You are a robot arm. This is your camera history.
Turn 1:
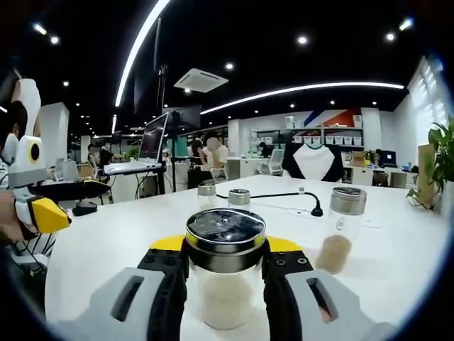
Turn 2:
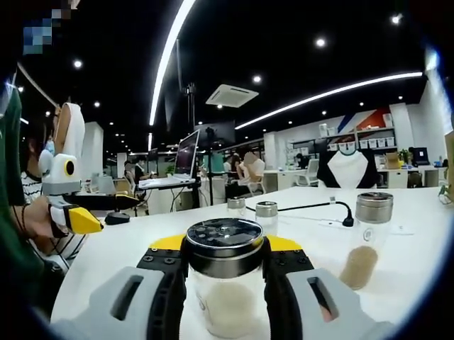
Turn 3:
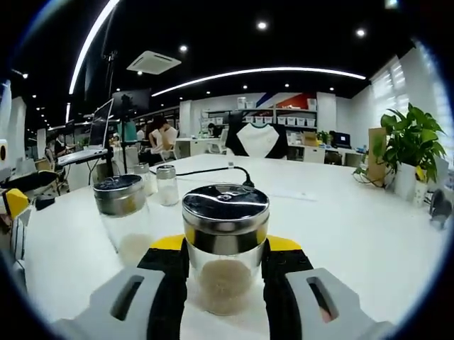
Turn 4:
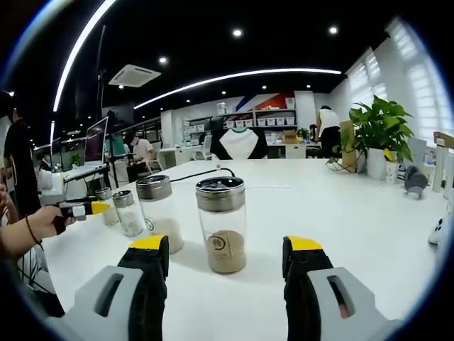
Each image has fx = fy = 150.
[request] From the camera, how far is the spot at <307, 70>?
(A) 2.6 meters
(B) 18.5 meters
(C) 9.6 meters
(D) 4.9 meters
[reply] A
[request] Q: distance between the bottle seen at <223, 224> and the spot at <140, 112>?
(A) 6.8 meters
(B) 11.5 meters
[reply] A
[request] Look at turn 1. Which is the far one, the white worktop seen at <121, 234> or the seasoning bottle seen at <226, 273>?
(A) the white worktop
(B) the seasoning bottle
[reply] A
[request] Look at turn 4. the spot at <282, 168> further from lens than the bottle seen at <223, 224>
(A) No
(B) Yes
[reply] B
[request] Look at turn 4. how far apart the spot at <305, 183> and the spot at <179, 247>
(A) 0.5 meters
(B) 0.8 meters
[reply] A
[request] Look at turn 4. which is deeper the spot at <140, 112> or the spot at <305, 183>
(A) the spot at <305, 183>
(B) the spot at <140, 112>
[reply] B
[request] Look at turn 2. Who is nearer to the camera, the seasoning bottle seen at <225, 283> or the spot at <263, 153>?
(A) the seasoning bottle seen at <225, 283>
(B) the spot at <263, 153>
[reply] A
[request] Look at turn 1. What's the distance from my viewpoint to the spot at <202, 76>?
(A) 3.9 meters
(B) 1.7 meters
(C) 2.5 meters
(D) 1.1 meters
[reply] C
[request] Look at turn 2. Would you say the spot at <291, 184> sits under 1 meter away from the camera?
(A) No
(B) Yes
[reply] A
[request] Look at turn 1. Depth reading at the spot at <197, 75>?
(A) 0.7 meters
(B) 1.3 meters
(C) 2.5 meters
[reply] C
